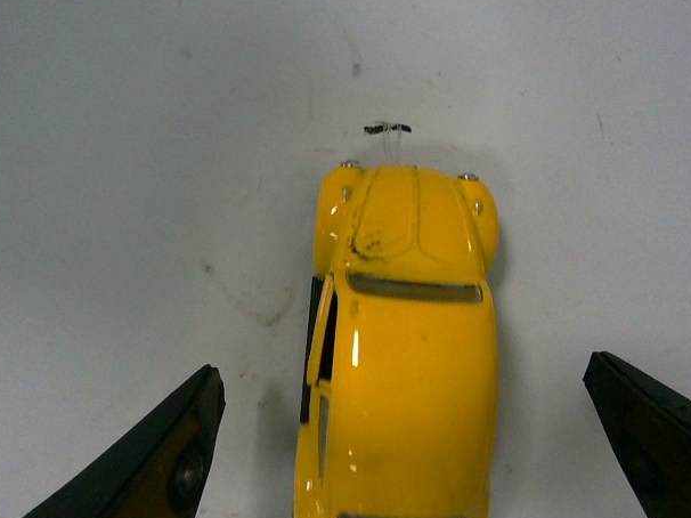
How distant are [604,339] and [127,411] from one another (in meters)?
0.15

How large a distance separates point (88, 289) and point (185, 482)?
0.237ft

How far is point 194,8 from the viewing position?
0.494ft

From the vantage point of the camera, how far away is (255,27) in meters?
0.15

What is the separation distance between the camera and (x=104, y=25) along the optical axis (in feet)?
0.48

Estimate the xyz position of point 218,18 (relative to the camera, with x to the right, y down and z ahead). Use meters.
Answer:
(-0.042, -0.079, 0.151)

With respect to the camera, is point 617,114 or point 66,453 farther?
point 617,114

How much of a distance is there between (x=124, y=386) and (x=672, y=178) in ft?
0.63

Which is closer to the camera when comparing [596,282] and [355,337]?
[355,337]

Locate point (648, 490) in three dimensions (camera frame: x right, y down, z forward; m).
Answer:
(0.056, 0.042, 0.082)

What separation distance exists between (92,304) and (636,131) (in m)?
0.19

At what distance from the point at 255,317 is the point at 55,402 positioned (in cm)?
5.9

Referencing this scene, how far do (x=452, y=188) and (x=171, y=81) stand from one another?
0.313ft

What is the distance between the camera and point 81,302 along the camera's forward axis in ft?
0.42

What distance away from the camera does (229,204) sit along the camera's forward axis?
13.7 centimetres

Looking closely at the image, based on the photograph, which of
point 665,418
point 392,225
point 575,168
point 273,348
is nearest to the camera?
point 665,418

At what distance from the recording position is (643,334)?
14.6 centimetres

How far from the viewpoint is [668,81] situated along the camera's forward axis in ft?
0.55

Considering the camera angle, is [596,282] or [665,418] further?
[596,282]

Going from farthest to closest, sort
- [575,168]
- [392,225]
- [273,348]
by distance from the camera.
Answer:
[575,168]
[273,348]
[392,225]

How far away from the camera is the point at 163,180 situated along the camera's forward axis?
0.448 ft

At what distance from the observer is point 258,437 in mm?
125

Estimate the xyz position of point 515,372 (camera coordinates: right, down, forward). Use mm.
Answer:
(52, 35, 138)
